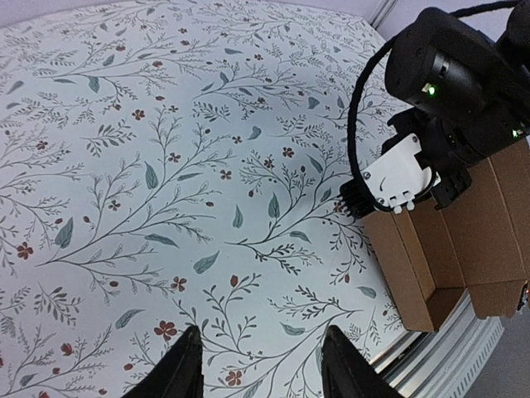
(1) Figure out whether the box located at (472, 245) lies left or right of the hand.
Solution: right
(2) What distance along the pointing axis separates the jaws from the box located at (472, 245) in cm? Roughly is fine.
Solution: 16
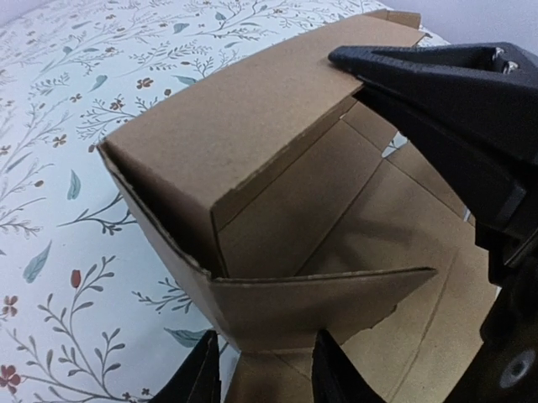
(3) Figure out whether the box located at (292, 213) lies left or right of the hand.
Solution: right
(4) What distance along the pointing axis separates the jaws from the box located at (292, 213) in cm? Roughly is fine.
Solution: 10
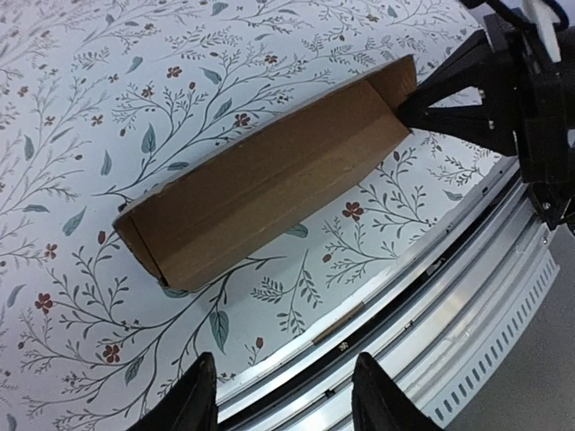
(5) Figure out whether the cardboard located at (194, 226) lies left or right of the hand.
Solution: left
(6) What distance along the pointing axis separates the jaws from the cardboard located at (194, 226) in cm? Roughly is fine.
Solution: 7
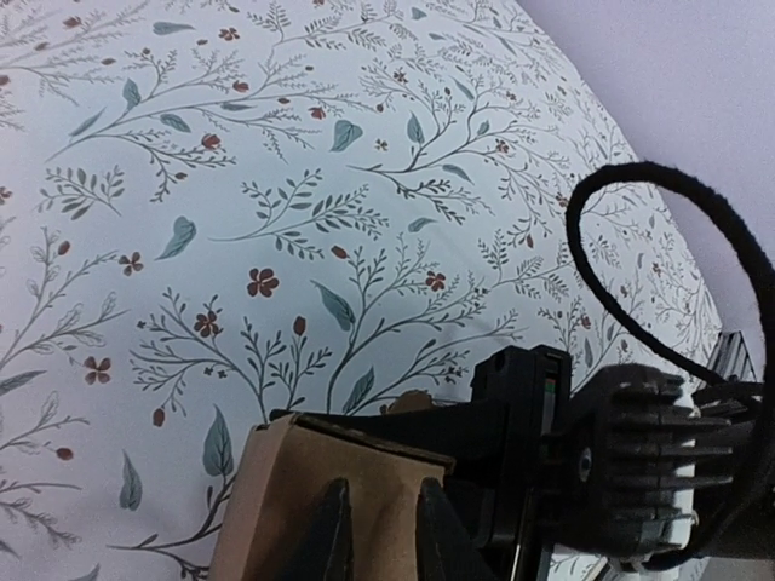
(7) Figure out whether the cardboard located at (294, 454) lies left or right of the hand.
Solution: left
